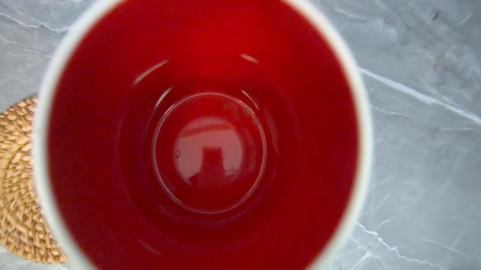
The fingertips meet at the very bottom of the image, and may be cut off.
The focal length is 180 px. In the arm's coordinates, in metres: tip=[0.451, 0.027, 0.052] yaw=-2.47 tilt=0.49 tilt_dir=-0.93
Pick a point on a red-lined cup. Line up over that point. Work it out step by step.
Red-lined cup: at (203, 130)
Where the gripper would land: (215, 230)
Offset right in the image ~ -0.008 m
Offset up in the image ~ 0.067 m
Image right, in the arm's axes = (cos(yaw), sin(yaw)) = (cos(-2.47), sin(-2.47)) = (-0.783, -0.622)
Image up, in the arm's axes = (-sin(yaw), cos(yaw)) = (0.622, -0.783)
Move = offset right * image right + offset up * image up = -0.008 * (-0.783, -0.622) + 0.067 * (0.622, -0.783) = (0.048, -0.047) m
Target = tip + move = (0.451, 0.027) + (0.048, -0.047) = (0.499, -0.020) m
Length of the move = sqrt(0.048**2 + (-0.047)**2) = 0.067 m
Lined up to begin with (within 0.02 m)? 0.067 >= 0.02, so no
